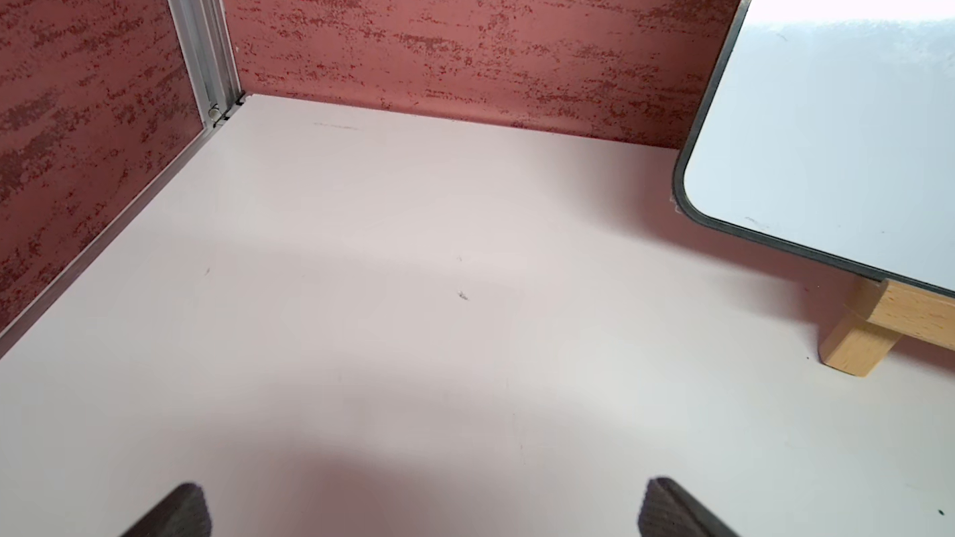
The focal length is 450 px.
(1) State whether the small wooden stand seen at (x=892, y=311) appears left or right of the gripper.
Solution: right
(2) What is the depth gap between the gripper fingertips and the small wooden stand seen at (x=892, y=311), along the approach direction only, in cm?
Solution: 10.9
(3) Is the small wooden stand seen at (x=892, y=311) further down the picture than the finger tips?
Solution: no
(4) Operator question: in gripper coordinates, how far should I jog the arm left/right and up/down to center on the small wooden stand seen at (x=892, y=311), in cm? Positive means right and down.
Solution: (21.4, 3.0)
